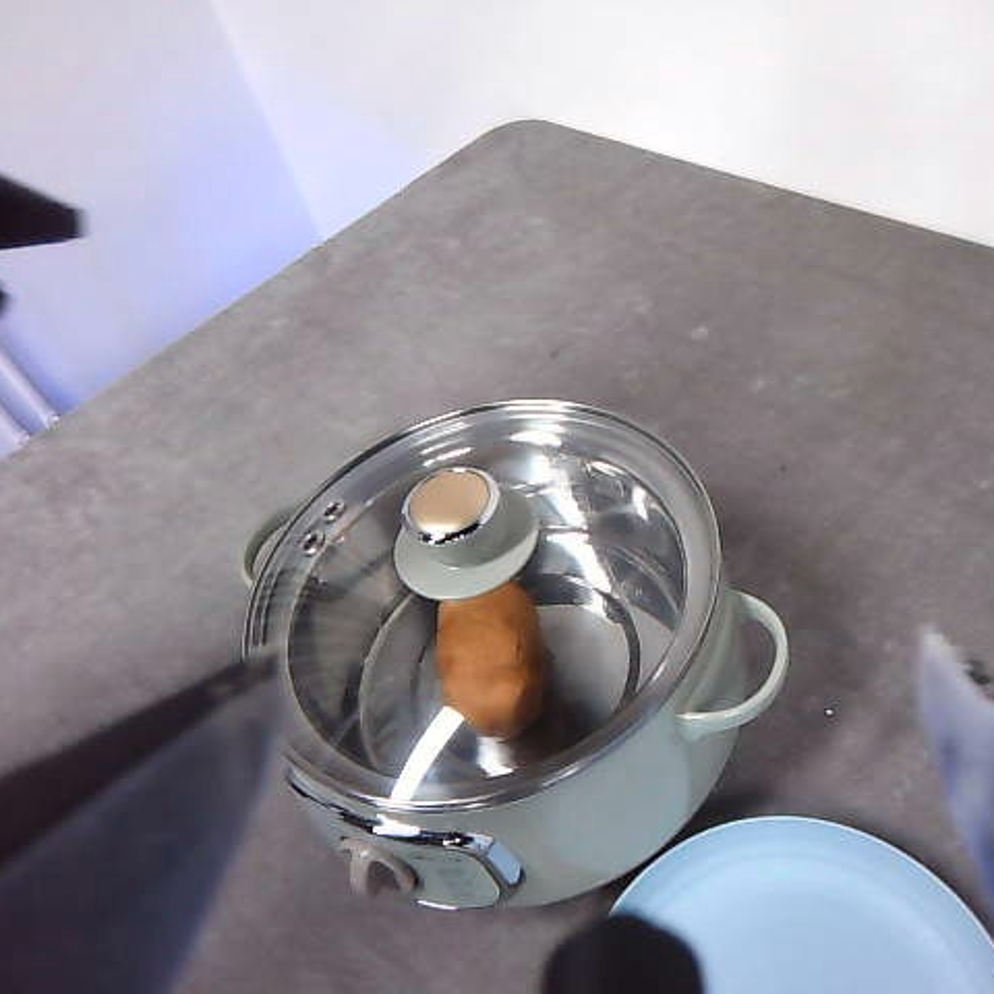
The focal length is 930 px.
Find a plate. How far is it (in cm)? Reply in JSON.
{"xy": [810, 905], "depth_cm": 45.7}
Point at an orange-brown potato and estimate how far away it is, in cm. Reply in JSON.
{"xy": [489, 636], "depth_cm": 47.1}
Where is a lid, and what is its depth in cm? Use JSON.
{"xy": [562, 495], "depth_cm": 53.5}
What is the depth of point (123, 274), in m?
1.452
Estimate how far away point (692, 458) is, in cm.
66.8
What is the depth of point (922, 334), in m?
0.708
